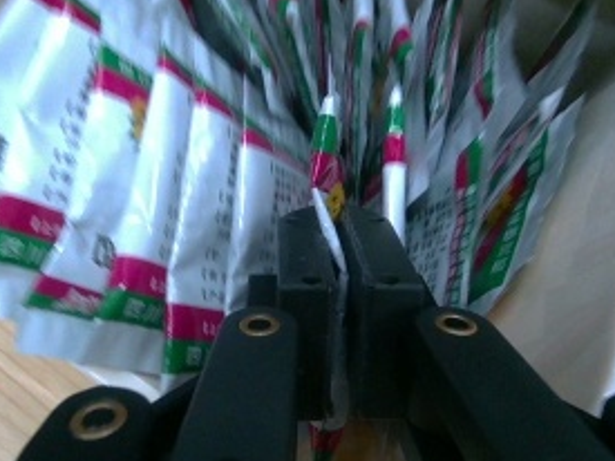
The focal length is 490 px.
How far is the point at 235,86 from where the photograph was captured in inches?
4.38

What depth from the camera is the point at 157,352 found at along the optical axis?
4.16 inches

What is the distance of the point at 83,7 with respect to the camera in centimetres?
11.1

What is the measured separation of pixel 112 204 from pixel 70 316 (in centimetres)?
2.5

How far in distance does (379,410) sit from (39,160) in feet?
0.28

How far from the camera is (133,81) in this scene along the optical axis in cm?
11.2

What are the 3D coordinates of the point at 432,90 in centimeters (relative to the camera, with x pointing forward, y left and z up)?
(10.0, -2.5, 2.8)

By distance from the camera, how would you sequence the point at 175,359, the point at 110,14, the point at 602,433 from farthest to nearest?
the point at 110,14 > the point at 175,359 > the point at 602,433

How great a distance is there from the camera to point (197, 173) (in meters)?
0.11

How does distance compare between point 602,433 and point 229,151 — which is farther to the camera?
point 229,151

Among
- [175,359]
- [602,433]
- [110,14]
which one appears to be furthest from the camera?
[110,14]

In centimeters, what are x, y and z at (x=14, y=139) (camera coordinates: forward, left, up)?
(10.1, 6.3, 2.0)

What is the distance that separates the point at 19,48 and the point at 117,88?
2.2 cm

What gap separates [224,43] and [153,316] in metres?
0.06

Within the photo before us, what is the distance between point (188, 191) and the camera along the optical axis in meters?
0.10

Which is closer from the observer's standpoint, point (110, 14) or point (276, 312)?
point (276, 312)

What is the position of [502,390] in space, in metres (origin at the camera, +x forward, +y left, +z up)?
(0.060, -0.023, -0.019)

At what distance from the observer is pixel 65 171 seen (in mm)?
103

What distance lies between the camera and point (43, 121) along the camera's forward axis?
0.10 metres

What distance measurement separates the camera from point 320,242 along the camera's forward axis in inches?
3.55

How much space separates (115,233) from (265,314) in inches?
1.82

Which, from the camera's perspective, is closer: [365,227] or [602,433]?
[602,433]

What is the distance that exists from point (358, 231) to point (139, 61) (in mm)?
69
